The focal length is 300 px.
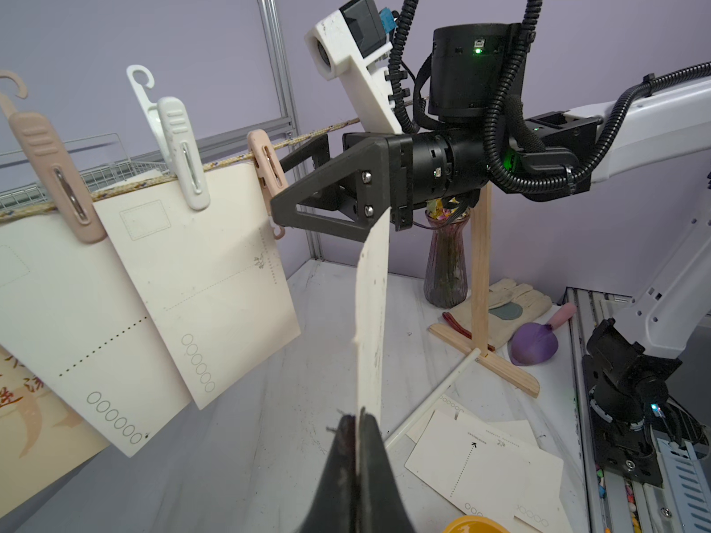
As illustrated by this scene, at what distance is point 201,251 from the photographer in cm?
20.7

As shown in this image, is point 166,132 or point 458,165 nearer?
point 166,132

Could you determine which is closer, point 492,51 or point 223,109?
point 492,51

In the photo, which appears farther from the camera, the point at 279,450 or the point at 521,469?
the point at 279,450

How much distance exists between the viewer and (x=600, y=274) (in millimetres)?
676

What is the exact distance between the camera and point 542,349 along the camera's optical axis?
0.564 meters

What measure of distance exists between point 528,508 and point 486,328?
246mm

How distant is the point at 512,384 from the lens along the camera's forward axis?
53.0 cm

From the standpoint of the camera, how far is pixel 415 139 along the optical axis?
0.206 meters

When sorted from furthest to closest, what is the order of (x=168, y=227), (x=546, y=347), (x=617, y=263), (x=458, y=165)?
(x=617, y=263) → (x=546, y=347) → (x=458, y=165) → (x=168, y=227)

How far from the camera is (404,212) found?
210 mm

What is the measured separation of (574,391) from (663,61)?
534 mm

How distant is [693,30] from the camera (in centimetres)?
44.9

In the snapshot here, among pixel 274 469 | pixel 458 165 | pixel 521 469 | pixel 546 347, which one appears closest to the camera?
pixel 458 165

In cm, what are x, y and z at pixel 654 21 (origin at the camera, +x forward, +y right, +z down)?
(46.3, 47.9, -36.7)

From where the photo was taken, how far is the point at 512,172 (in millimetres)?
230

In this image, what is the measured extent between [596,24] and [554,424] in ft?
2.043

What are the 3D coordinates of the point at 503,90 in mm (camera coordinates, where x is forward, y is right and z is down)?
(200, 101, -112)

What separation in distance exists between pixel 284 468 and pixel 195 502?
128 millimetres

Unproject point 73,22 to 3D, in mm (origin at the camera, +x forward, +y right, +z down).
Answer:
(423, -394, -321)

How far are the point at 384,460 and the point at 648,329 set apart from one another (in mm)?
472

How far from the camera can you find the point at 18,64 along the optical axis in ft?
1.266

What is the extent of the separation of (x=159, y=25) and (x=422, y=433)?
0.780 meters
